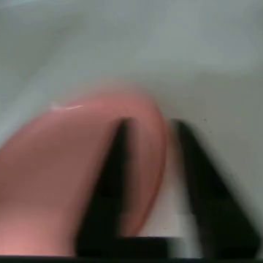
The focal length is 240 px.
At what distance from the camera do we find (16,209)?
19.6 centimetres

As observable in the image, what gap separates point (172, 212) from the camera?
0.16 m

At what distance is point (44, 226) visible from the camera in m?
0.18

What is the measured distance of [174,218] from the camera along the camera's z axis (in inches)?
6.28

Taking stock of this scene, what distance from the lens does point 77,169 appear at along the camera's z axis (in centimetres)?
20.3

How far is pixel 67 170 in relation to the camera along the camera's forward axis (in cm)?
20.4

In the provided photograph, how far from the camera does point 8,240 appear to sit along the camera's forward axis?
18.1cm

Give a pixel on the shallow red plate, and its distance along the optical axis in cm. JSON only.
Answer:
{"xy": [48, 182], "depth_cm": 20.2}

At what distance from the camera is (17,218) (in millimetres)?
191
